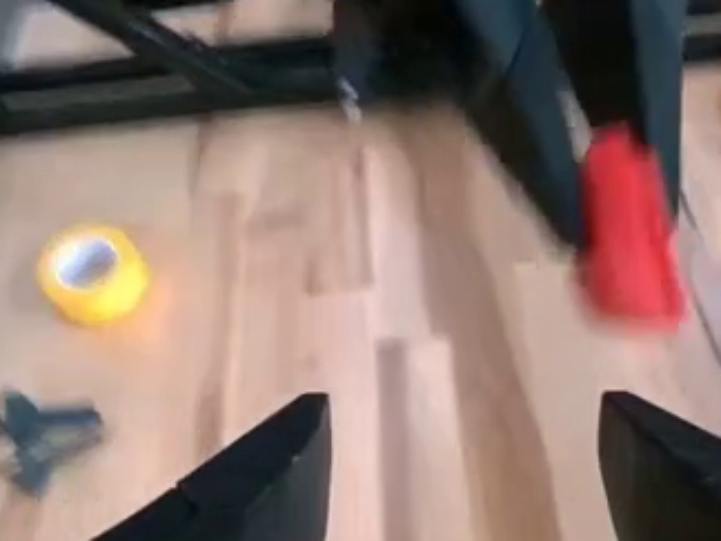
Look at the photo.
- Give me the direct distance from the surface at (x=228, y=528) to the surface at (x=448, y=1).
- Estimated: 111 millimeters.
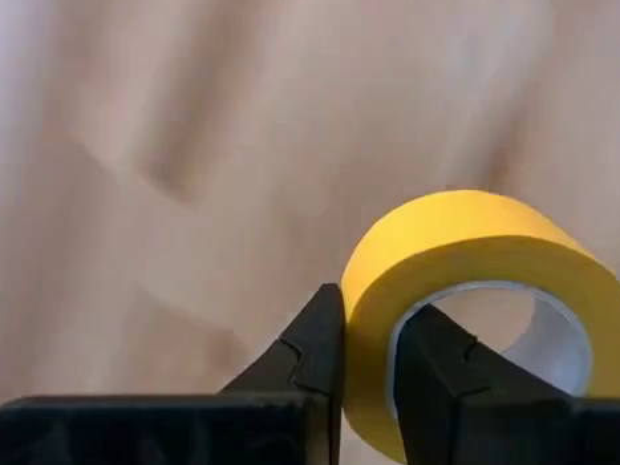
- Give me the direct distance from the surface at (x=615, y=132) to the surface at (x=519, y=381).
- Estimated: 124 millimeters.
